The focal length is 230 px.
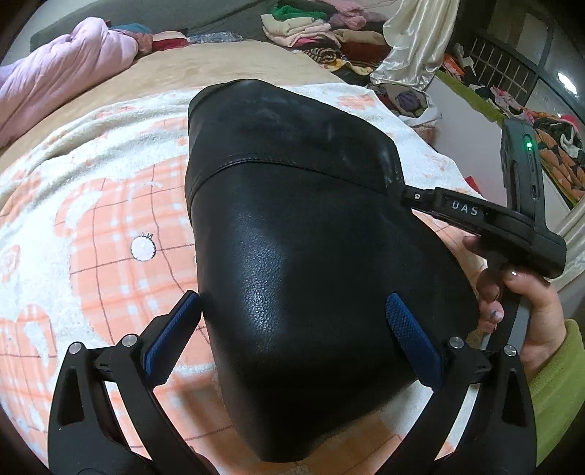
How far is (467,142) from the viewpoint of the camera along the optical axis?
1.14m

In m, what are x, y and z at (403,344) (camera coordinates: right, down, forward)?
(0.050, 0.051, 0.082)

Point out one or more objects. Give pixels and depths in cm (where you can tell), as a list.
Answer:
- tan bed (205, 69): 54.2 cm
- pink quilted garment (55, 73)
- shiny curtain (417, 44)
- black leather jacket (292, 238): 10.3 cm

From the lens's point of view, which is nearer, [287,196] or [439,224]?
[287,196]

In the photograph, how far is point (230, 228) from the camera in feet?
0.34

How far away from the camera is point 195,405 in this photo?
10.7 cm

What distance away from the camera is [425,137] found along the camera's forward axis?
1189mm

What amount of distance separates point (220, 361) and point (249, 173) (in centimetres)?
9.7

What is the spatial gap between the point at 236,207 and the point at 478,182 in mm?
1727

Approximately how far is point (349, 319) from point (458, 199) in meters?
0.11

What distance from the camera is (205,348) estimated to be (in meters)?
0.14

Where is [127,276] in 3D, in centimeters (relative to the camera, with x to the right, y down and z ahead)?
(-14.0, 3.8, 15.0)

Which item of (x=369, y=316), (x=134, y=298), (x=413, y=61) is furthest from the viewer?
(x=413, y=61)

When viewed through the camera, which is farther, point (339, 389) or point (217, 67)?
point (217, 67)

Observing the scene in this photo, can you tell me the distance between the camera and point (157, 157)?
243 mm

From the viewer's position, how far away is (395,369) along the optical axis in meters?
0.09

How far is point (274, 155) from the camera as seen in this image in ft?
0.43
